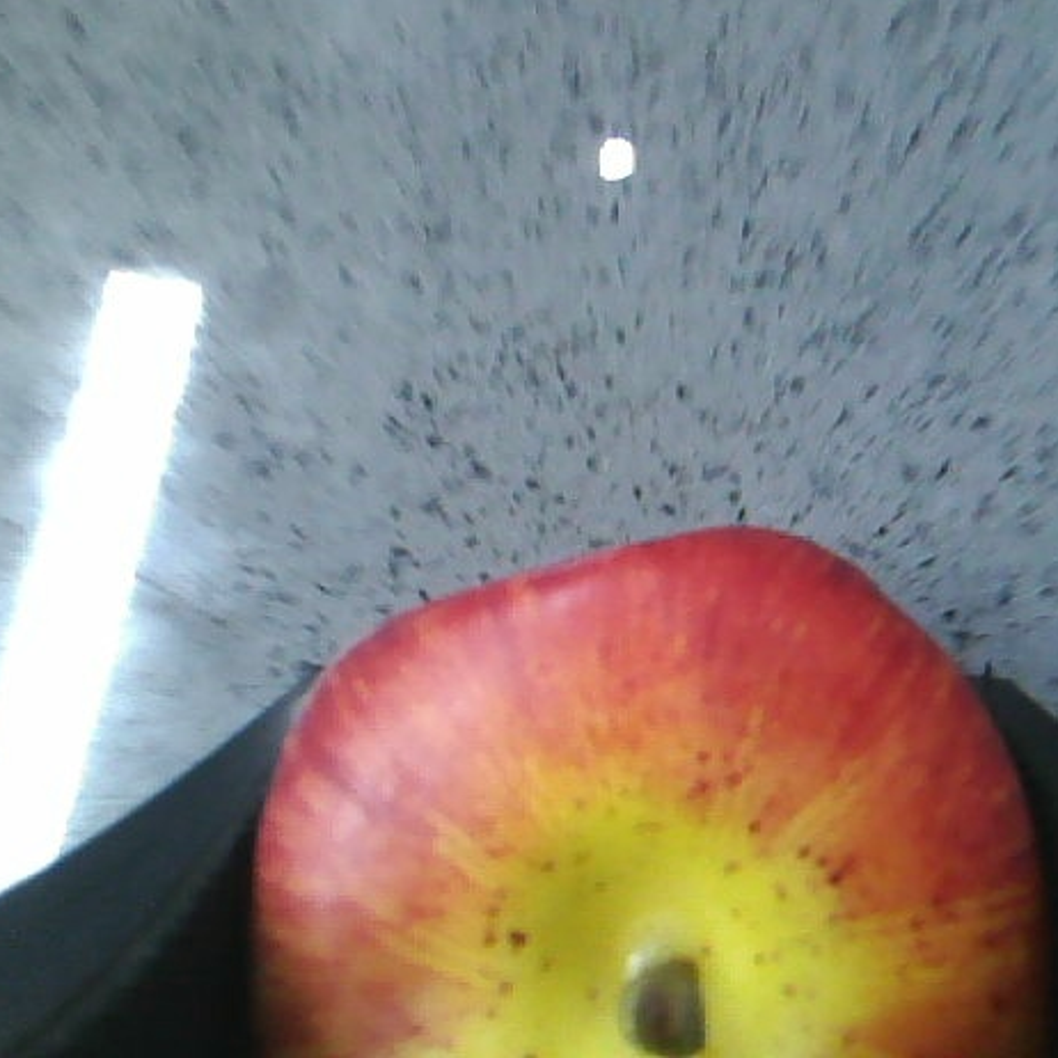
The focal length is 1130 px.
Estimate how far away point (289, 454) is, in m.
0.182
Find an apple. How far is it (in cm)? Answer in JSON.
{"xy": [665, 795], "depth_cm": 8.1}
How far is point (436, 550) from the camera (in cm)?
17.9
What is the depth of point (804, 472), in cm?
18.2
